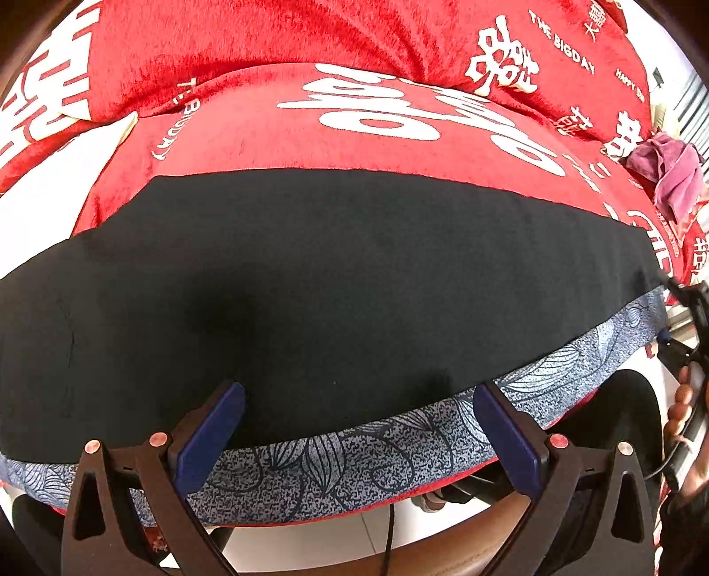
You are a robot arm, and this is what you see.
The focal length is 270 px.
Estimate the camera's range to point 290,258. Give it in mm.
118 mm
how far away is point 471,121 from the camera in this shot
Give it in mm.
277 mm
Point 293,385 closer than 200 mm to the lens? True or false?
true
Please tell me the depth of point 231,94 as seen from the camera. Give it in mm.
281 mm
